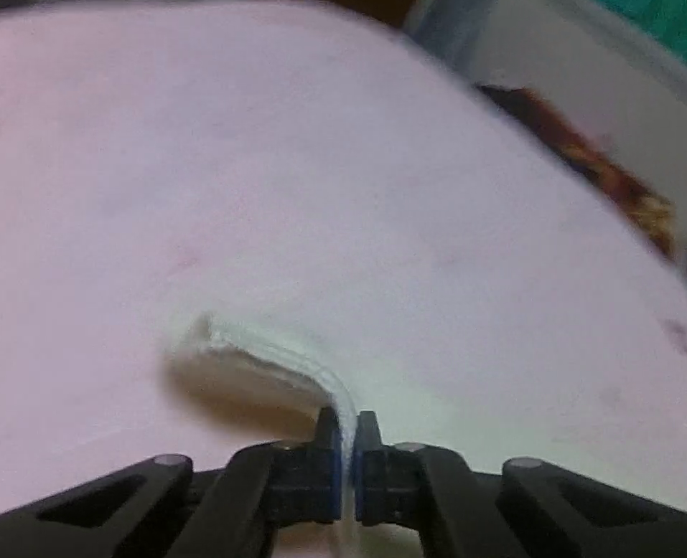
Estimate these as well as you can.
Depth comparison of the surface at (150, 417) and the surface at (308, 274): the farther is the surface at (308, 274).
Depth comparison of the surface at (553, 19) and the surface at (103, 13): the farther is the surface at (553, 19).
Depth comparison of the surface at (264, 38) and the surface at (58, 415): the farther is the surface at (264, 38).
The depth of the surface at (312, 275) is 226 mm.
